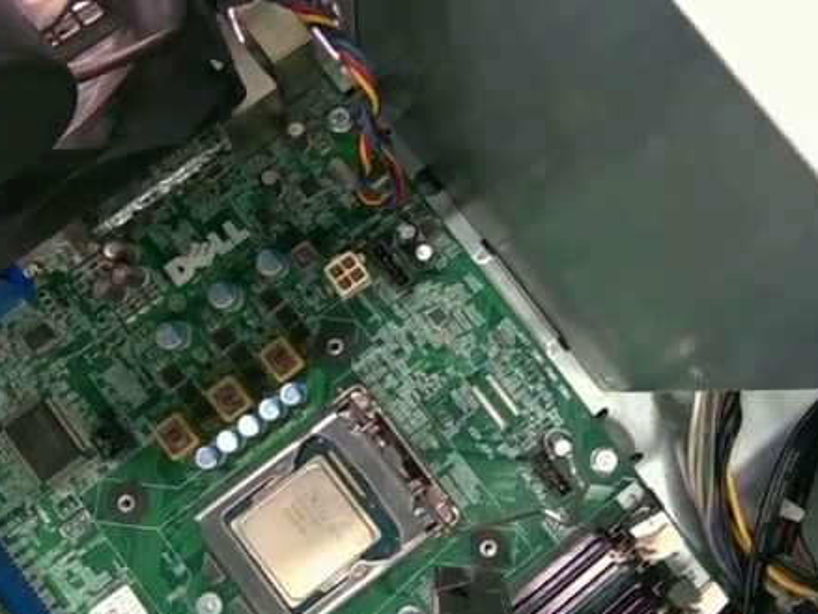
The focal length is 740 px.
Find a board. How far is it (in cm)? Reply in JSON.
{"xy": [103, 536], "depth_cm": 21.2}
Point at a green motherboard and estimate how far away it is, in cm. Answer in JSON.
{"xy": [296, 327], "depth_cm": 22.3}
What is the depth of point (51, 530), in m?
0.211
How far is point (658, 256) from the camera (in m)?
0.140
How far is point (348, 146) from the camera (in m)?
0.231
